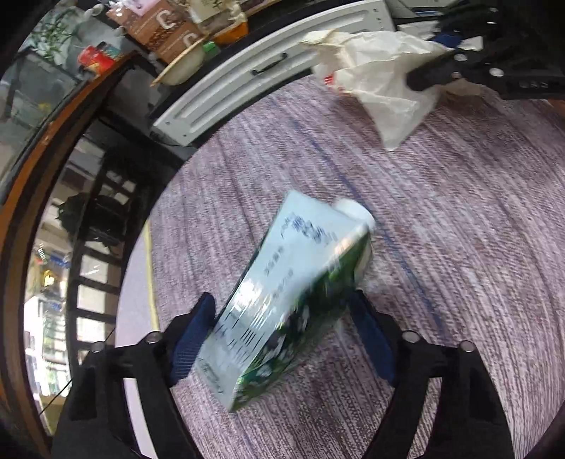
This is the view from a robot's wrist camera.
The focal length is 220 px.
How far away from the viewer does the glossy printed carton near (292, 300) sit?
~7.1 cm

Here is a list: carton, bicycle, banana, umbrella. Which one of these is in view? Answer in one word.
Carton

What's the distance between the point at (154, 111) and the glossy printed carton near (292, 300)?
~74.3 cm

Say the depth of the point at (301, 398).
~10.4 cm

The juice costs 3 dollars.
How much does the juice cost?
The juice costs 3 dollars.

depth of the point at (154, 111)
~51.6 cm

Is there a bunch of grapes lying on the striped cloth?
No, there isn't.

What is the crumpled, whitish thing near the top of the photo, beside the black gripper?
It looks like a crumpled bag or wrapper.

